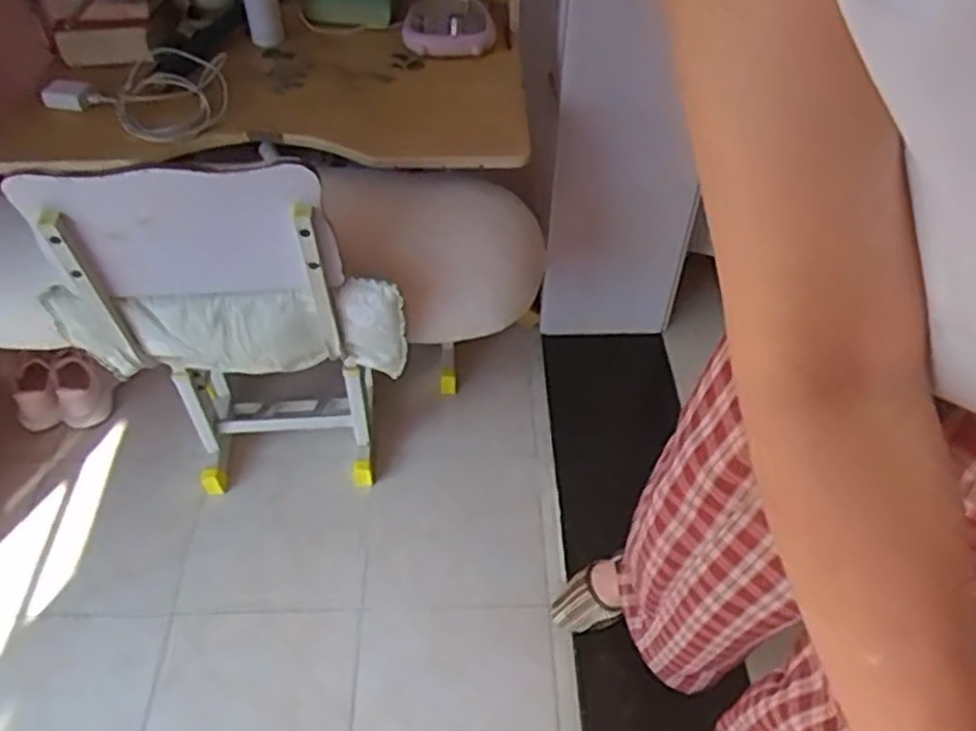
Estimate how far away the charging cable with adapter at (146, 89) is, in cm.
111.0
